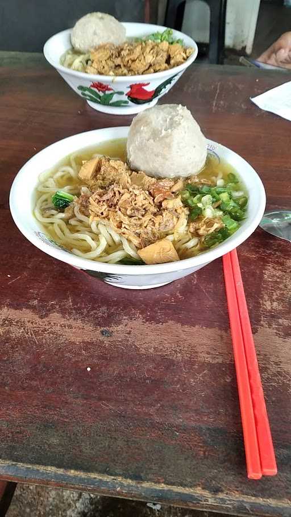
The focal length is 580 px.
Q: Measure how far the pair of red chopsticks located at <248, 377> and the white meatball located at <166, 142> are from each other.
[A] 0.655 m
[B] 0.276 m
[C] 0.179 m
[D] 0.425 m
A: C
Q: Distance from camera to the bowl foot located at <121, 108>: does it exceed 1.5 m?
[A] No
[B] Yes
A: A
Q: What depth would a depth sensor at the camera report for the white meatball located at <166, 142>?
[A] 0.092 m
[B] 0.430 m
[C] 0.154 m
[D] 0.257 m
A: B
Q: If I'm looking through this camera, how far away is the spot at <83, 358>?
[A] 0.199 m
[B] 0.405 m
A: B
Q: Measure the spot at <21, 381> to the bowl foot located at <121, 108>, straight line.
[A] 0.356 m
[B] 0.214 m
A: A
